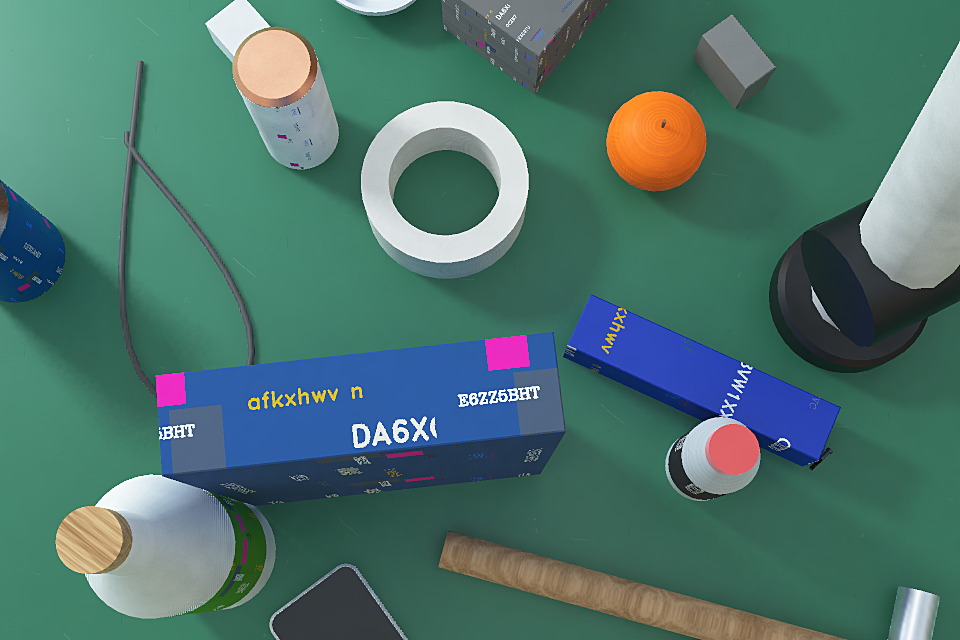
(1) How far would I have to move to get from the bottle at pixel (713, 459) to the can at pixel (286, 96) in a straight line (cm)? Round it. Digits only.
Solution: 34
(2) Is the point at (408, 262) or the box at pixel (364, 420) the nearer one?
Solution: box at pixel (364, 420)
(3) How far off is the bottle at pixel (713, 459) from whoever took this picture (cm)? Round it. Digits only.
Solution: 77
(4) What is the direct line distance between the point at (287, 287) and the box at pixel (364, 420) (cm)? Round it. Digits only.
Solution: 31
